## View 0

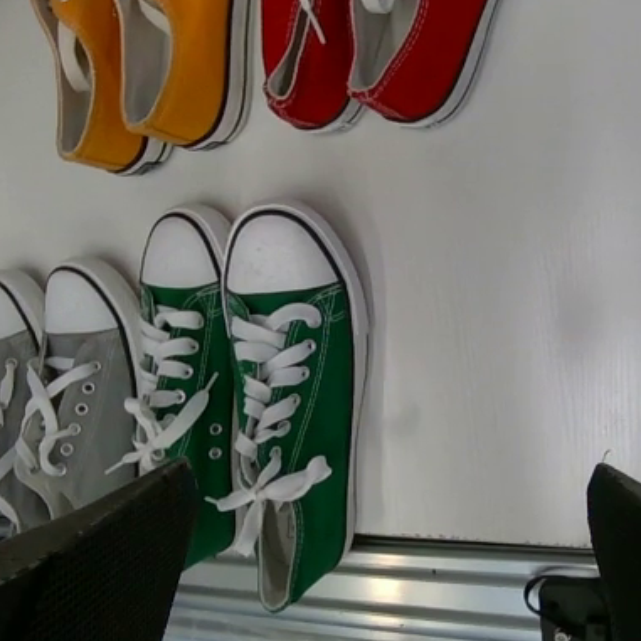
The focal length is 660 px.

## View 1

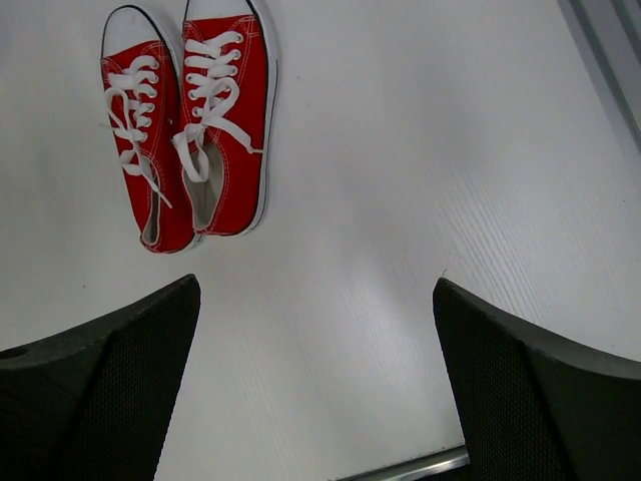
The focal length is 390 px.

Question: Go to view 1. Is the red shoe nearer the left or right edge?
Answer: left

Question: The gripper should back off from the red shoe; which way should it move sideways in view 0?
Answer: left

